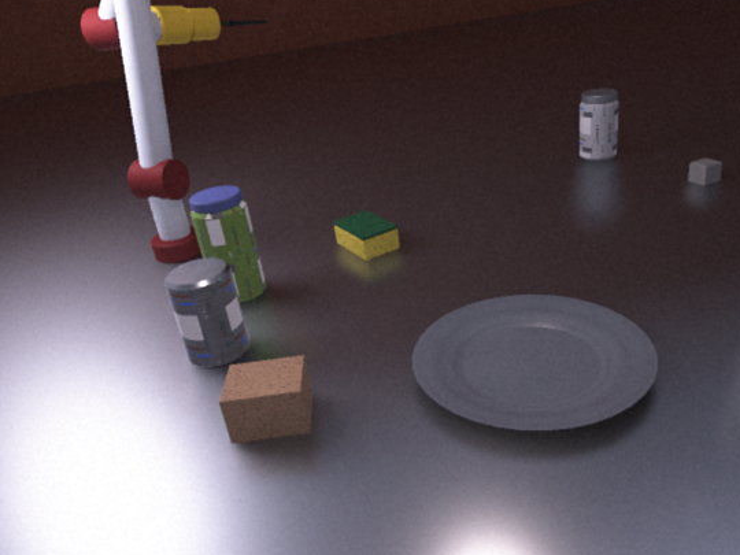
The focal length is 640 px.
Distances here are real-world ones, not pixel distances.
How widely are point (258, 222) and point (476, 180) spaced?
1.347 ft

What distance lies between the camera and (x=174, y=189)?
0.995 metres

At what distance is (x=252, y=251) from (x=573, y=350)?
43.1cm

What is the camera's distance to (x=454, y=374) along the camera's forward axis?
650 mm

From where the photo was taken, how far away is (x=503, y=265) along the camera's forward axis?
2.856 ft

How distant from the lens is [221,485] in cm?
56.4

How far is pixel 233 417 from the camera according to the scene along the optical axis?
0.599 m

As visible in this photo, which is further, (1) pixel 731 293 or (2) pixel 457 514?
(1) pixel 731 293

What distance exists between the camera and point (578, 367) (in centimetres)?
63.8

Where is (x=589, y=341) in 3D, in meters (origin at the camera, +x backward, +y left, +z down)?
(-0.674, -0.233, 0.068)

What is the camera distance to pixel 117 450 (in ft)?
2.064

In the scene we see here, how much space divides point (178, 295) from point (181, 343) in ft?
0.414

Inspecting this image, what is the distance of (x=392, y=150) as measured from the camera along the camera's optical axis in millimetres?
1458

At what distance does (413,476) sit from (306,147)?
46.11 inches

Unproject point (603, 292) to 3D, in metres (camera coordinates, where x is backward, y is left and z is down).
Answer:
(-0.770, -0.282, 0.018)

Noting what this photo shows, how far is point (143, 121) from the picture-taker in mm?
964

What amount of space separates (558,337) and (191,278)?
406 mm

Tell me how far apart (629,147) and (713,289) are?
0.580m

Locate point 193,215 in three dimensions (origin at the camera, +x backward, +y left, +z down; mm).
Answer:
(-825, 227, -80)
